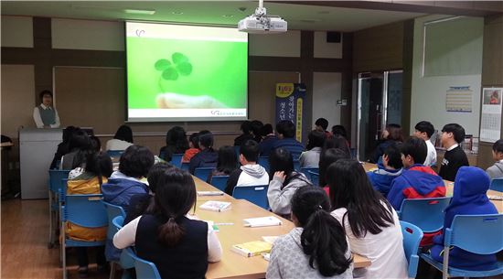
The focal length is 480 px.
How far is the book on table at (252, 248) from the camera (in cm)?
253.7
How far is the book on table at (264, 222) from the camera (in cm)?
308.2
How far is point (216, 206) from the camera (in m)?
3.553
